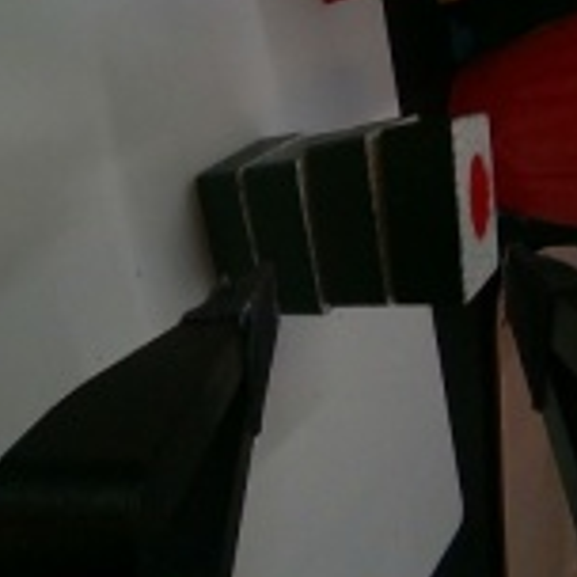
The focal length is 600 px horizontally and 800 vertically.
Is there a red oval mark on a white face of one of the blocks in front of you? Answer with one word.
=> Yes
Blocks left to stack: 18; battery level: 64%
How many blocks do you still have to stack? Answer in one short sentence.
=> I have 18 blocks left to stack.
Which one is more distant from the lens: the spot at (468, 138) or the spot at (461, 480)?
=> That would be the spot at (461, 480).
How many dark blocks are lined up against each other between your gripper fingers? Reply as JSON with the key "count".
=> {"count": 4}
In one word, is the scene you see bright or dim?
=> Dim
